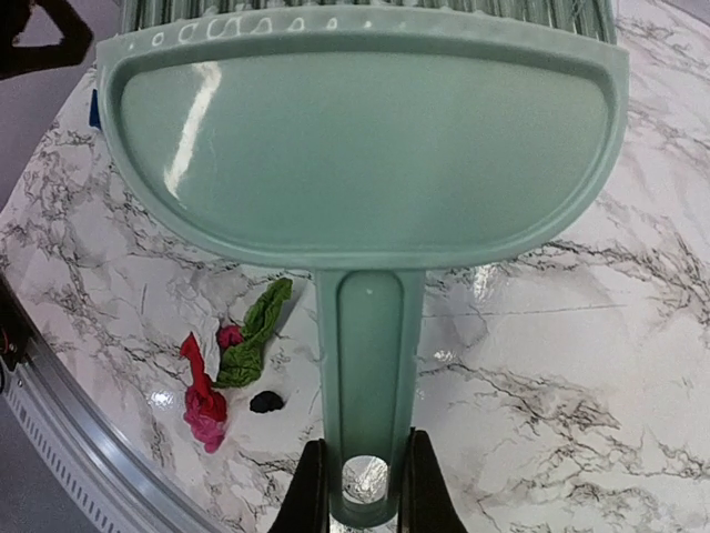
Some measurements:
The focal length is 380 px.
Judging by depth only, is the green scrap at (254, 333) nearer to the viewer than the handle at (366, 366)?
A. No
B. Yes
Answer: A. No
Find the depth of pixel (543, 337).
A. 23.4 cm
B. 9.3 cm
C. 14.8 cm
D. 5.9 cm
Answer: A. 23.4 cm
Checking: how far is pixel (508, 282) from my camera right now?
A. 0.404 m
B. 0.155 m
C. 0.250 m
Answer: C. 0.250 m
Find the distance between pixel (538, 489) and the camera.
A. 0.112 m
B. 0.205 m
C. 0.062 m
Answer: B. 0.205 m
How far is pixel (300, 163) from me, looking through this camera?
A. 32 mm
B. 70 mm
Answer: B. 70 mm
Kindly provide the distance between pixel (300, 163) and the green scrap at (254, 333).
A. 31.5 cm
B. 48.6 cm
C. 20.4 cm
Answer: C. 20.4 cm
